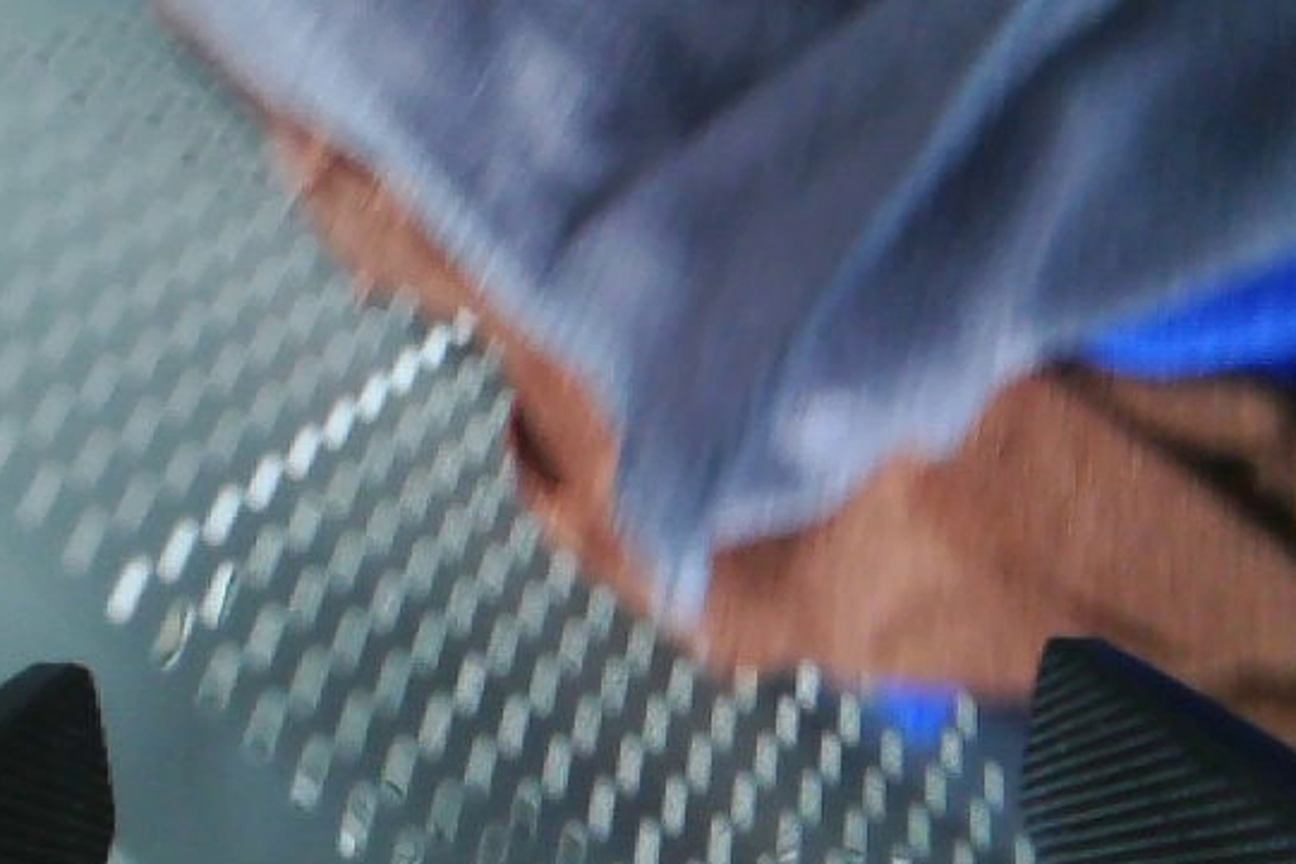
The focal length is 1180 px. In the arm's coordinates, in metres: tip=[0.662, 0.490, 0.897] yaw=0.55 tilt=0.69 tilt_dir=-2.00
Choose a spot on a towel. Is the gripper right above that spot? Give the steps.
Towel: pixel (755, 192)
Going straight down, the gripper lands at: (730, 521)
Error right in the image ≈ -0.018 m (measured in the arm's xy plane; from this camera angle, the point appears right of the landing spot)
Error up in the image ≈ 0.023 m
Image right, in the arm's axes = (cos(yaw), sin(yaw)) = (cos(0.55), sin(0.55)) = (0.853, 0.523)
Image up, in the arm's axes = (-sin(yaw), cos(yaw)) = (-0.523, 0.853)
Move = error right × image right + error up × image up = -0.018 × (0.853, 0.523) + 0.023 × (-0.523, 0.853) = (-0.027, 0.010) m
New position = tip + move = (0.662, 0.490) + (-0.027, 0.010) = (0.635, 0.500) m
Length of the move = √((-0.027)² + 0.010²) = 0.029 m
Lined up (within 0.02 m)? 0.029 ≥ 0.02, so no
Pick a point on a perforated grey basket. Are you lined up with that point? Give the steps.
Perforated grey basket: pixel (396, 695)
Going straight down, the gripper lands at: (730, 521)
Error right in the image ≈ -0.059 m
Error up in the image ≈ -0.081 m
Image right, in the arm's axes = (cos(yaw), sin(yaw)) = (cos(0.55), sin(0.55)) = (0.853, 0.523)
Image up, in the arm's axes = (-sin(yaw), cos(yaw)) = (-0.523, 0.853)
Move = error right × image right + error up × image up = -0.059 × (0.853, 0.523) + (-0.081) × (-0.523, 0.853) = (-0.008, -0.100) m
New position = tip + move = (0.662, 0.490) + (-0.008, -0.100) = (0.654, 0.390) m
Length of the move = √((-0.008)² + (-0.100)²) = 0.100 m
Lined up (within 0.02 m)? 0.100 ≥ 0.02, so no
